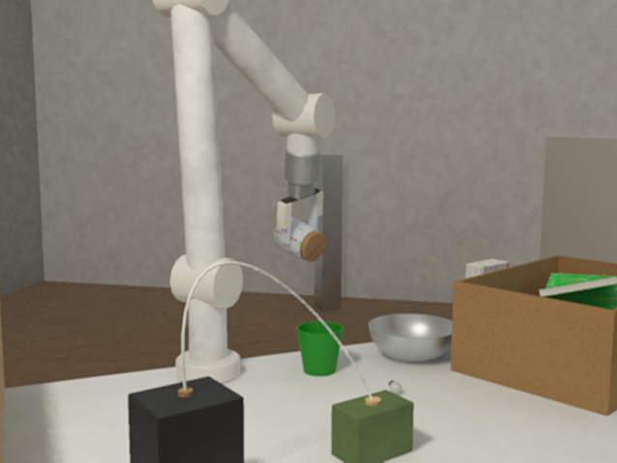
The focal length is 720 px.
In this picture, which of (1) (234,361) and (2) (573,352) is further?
(1) (234,361)

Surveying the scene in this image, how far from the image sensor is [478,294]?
127.0 centimetres

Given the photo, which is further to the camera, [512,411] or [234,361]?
[234,361]

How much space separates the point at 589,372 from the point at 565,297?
0.25 meters

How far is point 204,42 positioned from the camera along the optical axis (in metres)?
1.18

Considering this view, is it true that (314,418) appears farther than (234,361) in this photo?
No

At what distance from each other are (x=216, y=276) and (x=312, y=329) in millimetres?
233

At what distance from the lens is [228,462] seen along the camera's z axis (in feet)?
2.66

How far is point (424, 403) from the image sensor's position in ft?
3.85

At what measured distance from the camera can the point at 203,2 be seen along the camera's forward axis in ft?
3.76

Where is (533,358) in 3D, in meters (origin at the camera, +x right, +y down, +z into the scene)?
(0.381, 0.215, 1.203)

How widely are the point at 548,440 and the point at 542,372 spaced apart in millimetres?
179

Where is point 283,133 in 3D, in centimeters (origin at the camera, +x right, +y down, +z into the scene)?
(-4.9, -19.4, 143.1)

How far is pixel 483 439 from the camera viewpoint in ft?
3.40

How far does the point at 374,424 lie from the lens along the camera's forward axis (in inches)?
37.37

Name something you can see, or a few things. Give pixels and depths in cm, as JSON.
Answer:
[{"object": "bowl", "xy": [412, 329], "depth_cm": 147.9}, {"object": "book", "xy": [579, 285], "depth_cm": 121.0}, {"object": "jar", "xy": [302, 241], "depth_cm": 150.4}, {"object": "cup", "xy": [319, 347], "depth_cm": 128.4}]

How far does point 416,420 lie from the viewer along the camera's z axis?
1108 mm

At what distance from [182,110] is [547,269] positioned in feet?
2.78
